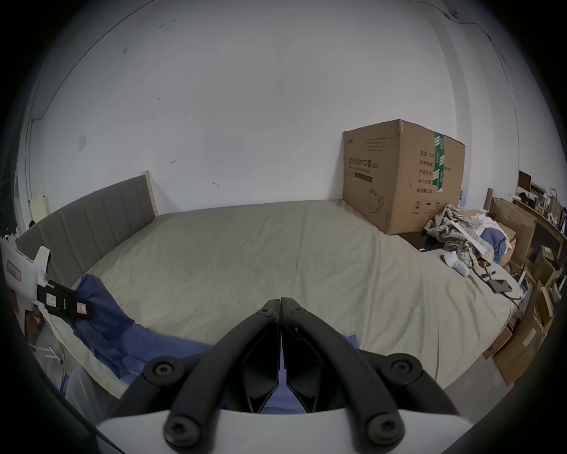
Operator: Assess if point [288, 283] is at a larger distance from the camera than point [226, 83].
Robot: No
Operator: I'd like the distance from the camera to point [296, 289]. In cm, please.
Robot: About 42.0 cm.
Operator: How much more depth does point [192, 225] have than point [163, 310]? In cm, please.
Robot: By about 53.2 cm.
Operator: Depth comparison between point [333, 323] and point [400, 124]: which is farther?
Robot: The farther one is point [400, 124].
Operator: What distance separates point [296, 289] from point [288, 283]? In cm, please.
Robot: Around 3.1 cm.
